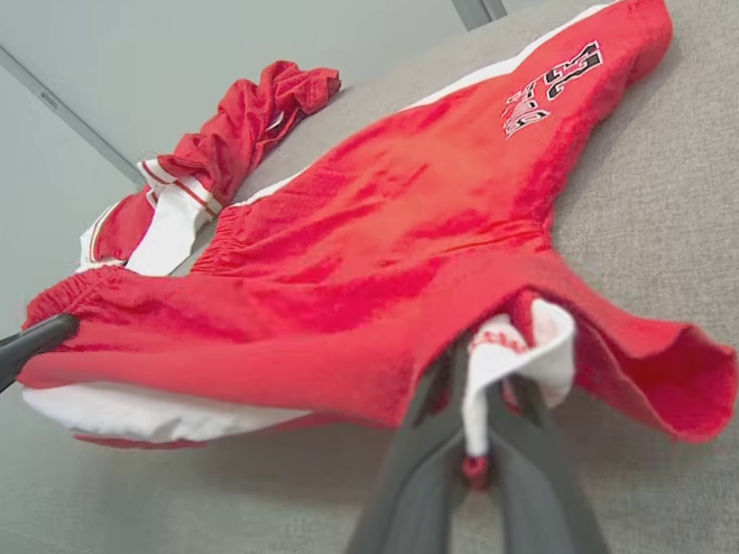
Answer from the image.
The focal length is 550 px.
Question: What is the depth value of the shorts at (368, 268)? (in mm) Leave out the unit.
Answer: 261

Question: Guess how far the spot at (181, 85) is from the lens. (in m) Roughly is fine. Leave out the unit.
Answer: 1.09

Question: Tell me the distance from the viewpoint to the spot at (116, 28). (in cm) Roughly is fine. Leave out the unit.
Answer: 105

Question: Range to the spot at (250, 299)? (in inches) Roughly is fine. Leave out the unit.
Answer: 11

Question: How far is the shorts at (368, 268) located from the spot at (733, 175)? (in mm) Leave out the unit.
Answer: 158

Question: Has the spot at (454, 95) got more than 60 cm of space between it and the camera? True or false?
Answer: false

